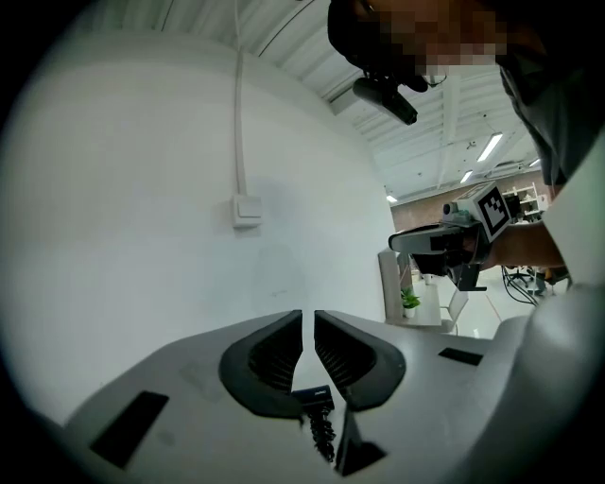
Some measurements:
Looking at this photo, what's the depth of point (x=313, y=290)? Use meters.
0.512 m
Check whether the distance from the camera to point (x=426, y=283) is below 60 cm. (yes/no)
no
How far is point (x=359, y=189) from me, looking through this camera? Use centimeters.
97.8 cm
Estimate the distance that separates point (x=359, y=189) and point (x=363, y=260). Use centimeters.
52.2 cm
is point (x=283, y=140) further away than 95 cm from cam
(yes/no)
no
